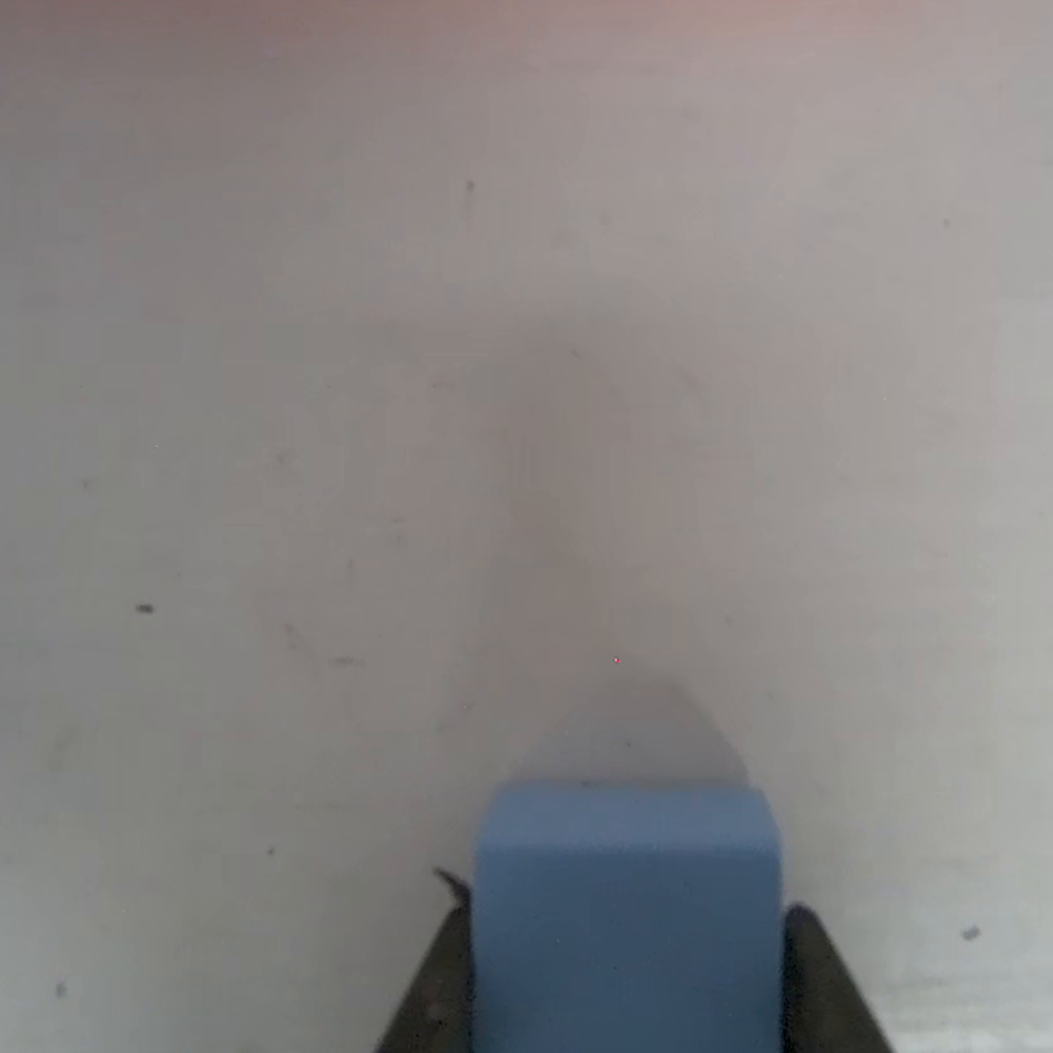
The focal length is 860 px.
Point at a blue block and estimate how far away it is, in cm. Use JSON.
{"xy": [626, 914], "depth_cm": 8.2}
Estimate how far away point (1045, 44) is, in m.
0.099
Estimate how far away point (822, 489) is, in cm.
9.9
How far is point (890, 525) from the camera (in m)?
0.099
